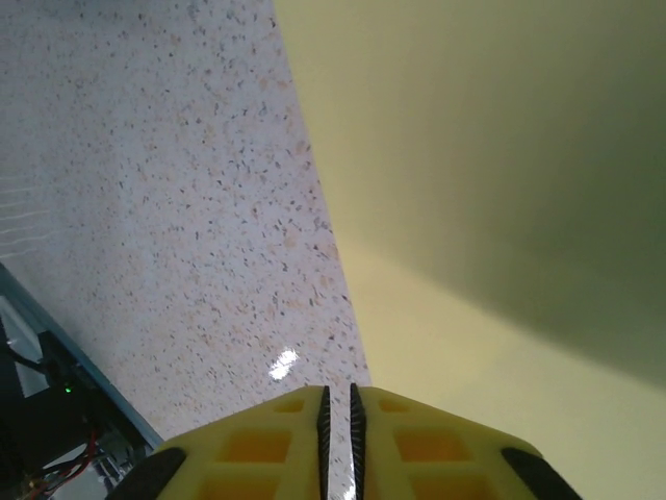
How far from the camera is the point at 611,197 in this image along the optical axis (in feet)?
0.284

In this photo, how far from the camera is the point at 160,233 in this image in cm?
21.8

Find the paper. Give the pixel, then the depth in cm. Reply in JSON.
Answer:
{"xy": [500, 208], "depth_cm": 10.2}

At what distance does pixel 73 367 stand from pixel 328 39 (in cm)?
41.3

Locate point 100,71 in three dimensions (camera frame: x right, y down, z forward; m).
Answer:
(-0.122, -0.095, 0.210)

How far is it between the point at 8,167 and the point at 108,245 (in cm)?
18.9

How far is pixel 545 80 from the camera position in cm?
8.8

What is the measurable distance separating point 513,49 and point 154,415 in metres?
0.322

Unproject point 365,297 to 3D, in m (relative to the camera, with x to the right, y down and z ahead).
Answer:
(0.011, 0.015, 0.138)

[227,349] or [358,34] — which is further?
[227,349]

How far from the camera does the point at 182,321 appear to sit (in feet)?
0.754

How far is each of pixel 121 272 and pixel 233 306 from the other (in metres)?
0.120

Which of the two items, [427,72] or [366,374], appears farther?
[366,374]

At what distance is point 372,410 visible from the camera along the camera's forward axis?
75 mm

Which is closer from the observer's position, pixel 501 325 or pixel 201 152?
pixel 501 325

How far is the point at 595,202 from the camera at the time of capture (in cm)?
8.9

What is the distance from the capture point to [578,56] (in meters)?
0.083

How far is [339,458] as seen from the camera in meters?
0.173
